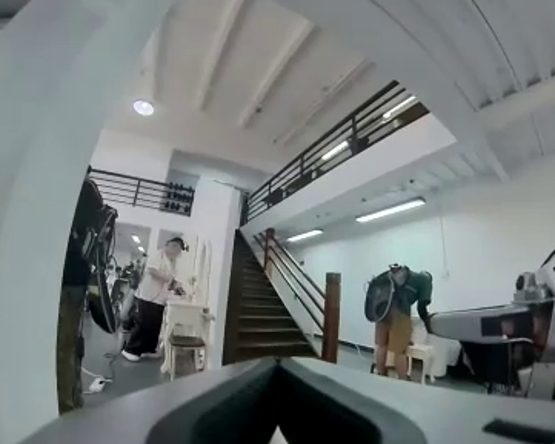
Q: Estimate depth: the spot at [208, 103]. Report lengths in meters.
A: 6.644 meters.
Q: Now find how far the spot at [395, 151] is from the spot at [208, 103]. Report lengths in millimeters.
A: 6095 millimeters.
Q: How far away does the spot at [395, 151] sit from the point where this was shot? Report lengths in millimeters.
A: 2530 millimeters.
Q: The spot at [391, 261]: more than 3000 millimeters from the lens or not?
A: Yes.
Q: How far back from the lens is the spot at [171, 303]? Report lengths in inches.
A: 92.6 inches.
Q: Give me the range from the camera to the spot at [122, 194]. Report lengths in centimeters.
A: 570.8 centimeters.
